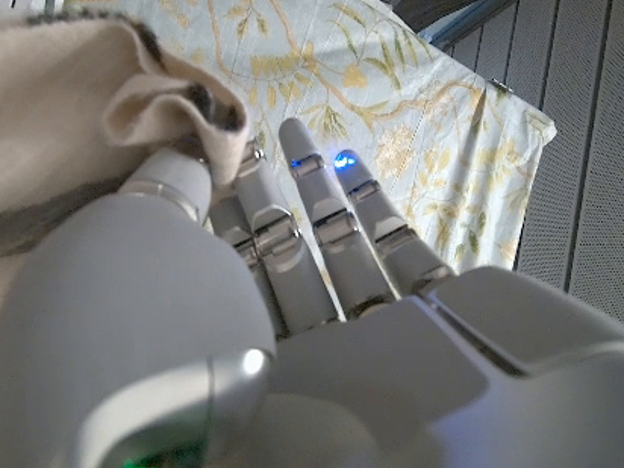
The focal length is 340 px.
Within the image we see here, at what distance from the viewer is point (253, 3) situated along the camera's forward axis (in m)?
0.489

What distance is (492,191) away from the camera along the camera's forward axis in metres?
0.651

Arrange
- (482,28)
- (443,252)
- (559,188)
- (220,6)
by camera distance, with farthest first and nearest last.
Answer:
1. (482,28)
2. (559,188)
3. (443,252)
4. (220,6)

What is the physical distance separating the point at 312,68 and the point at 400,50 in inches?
6.35

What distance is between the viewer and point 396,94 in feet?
1.889

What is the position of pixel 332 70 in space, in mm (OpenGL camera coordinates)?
(29, 232, -535)

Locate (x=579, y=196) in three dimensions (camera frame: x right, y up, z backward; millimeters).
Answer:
(927, 118, -1270)

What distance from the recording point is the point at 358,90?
21.65 inches

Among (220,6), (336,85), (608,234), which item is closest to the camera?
(220,6)

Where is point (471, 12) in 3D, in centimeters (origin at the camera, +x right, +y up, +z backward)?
(80.5, 103.5, -184.1)

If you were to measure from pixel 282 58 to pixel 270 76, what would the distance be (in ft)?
0.111

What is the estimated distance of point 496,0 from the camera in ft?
5.694

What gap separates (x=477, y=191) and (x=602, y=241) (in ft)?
2.764

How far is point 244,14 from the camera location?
485 millimetres

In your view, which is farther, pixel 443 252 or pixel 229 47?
pixel 443 252

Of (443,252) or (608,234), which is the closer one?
(443,252)

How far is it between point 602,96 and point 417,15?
98.8 centimetres

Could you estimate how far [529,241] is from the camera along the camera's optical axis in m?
1.372

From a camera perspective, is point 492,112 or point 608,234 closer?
point 492,112

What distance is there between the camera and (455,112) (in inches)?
24.52

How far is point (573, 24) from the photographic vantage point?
142.8 centimetres

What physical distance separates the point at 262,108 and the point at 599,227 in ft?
4.069

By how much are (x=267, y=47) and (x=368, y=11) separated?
0.592ft
